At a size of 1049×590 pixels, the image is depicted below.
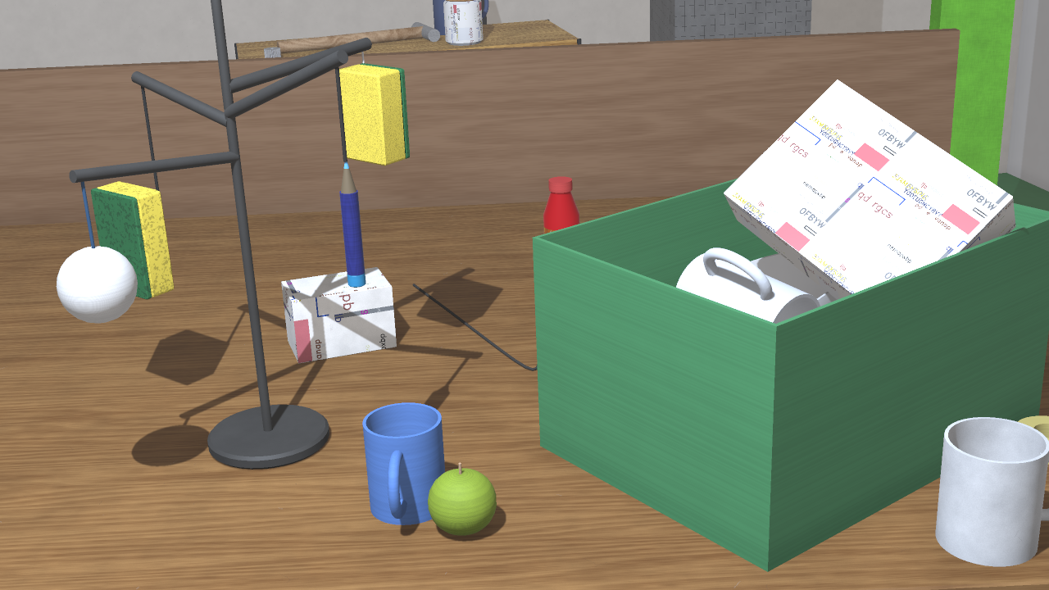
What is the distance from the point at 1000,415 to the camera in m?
1.24

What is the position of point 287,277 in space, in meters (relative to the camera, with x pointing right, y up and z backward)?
(-0.328, 0.024, -1.780)

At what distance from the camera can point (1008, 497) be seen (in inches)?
40.86

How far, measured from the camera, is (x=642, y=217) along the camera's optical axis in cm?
128.9

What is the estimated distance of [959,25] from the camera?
8.994 feet

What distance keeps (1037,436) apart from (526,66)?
1113 millimetres

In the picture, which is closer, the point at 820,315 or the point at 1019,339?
the point at 820,315

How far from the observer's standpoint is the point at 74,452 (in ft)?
4.31

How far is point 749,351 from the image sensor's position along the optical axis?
3.340ft

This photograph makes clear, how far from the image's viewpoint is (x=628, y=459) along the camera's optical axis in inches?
46.42

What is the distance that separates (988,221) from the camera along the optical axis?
114.2cm

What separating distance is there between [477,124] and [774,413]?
43.31 inches

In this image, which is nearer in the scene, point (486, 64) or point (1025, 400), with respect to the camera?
point (1025, 400)

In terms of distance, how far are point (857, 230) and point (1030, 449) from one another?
245 mm

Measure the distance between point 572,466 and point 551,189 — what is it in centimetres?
49.2

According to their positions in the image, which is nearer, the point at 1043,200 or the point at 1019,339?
the point at 1019,339

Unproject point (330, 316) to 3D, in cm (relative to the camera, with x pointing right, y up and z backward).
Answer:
(-22.5, -2.5, -149.6)
